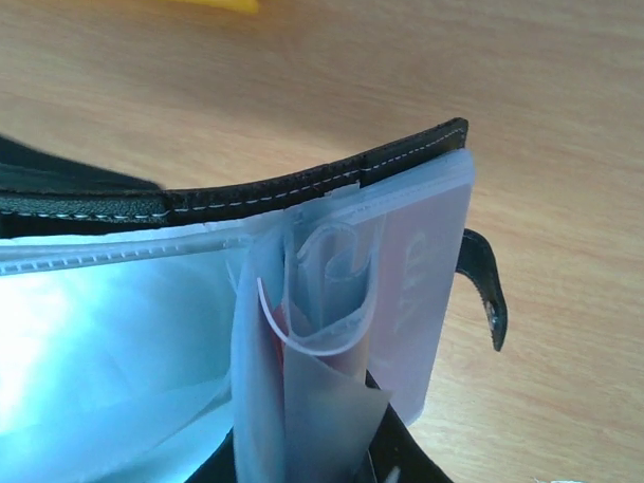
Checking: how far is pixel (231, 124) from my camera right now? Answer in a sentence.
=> In this image, the depth of pixel (231, 124) is roughly 33.2cm.
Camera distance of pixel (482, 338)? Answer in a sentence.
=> From the viewpoint of this photo, pixel (482, 338) is 30.3cm away.
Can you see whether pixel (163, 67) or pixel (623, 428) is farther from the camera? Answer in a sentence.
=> Comparing how far pixel (163, 67) and pixel (623, 428) are from the camera, the farther is pixel (163, 67).
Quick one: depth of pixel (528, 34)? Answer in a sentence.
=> From where the picture was taken, pixel (528, 34) is about 28.3cm away.
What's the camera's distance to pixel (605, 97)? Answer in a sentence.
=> In this image, the depth of pixel (605, 97) is roughly 27.6cm.
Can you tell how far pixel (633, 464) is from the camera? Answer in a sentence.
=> As far as I can tell, pixel (633, 464) is 28.8cm from the camera.
